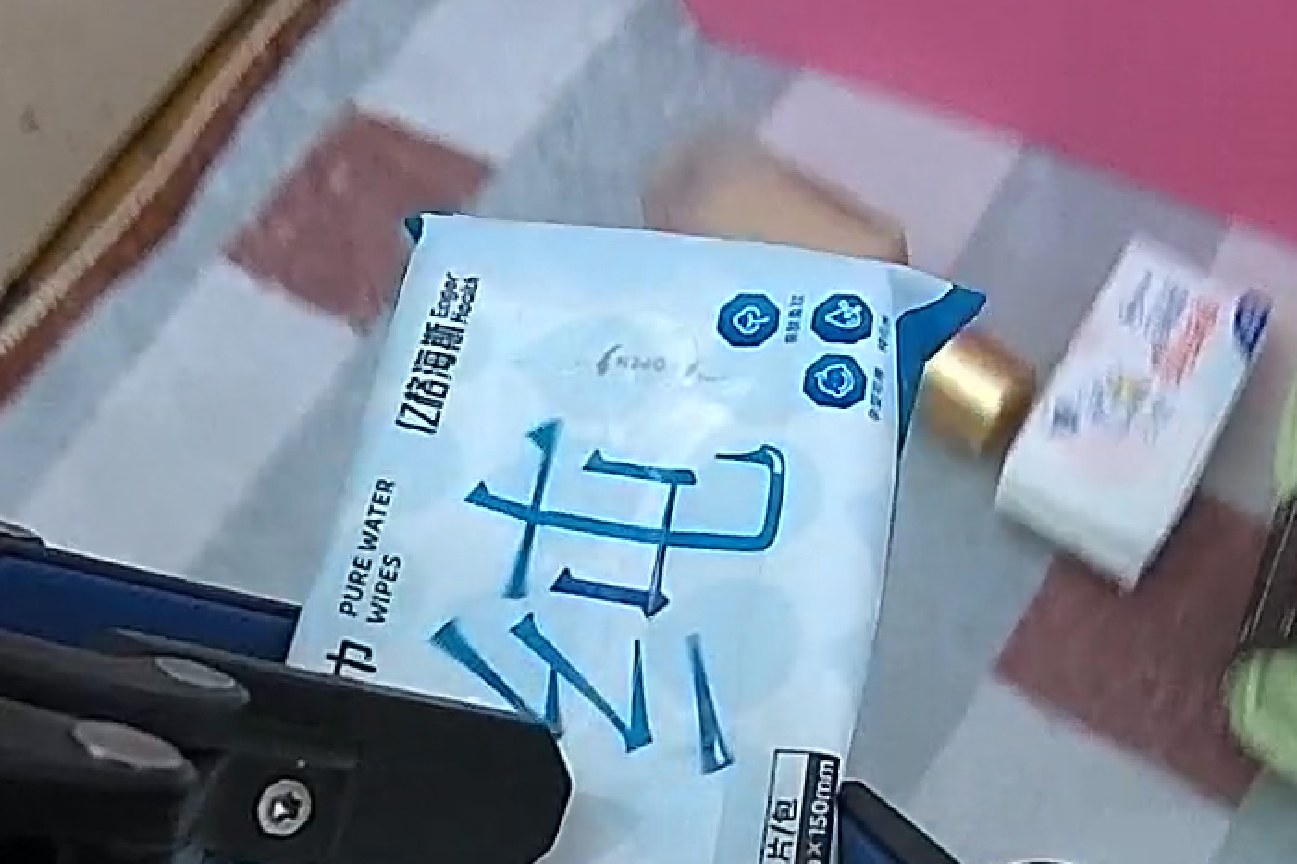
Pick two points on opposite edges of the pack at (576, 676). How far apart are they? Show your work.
Physical span ≈ 5.9 cm
Endpoints: (296, 634), (854, 718)
Span in the image = √((854 - 296)² + (718 - 634)²) = 564 px
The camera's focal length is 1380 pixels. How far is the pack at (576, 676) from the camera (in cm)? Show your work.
Depth = focal length · physical span / span in the image = 1380 · 5.9 / 564 = 14.4 cm
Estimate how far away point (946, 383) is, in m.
0.314
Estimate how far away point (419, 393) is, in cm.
15.5
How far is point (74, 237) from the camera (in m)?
0.452
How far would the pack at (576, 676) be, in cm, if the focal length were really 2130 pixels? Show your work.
Depth = focal length · physical span / span in the image = 2130 · 5.9 / 564 = 22.3 cm
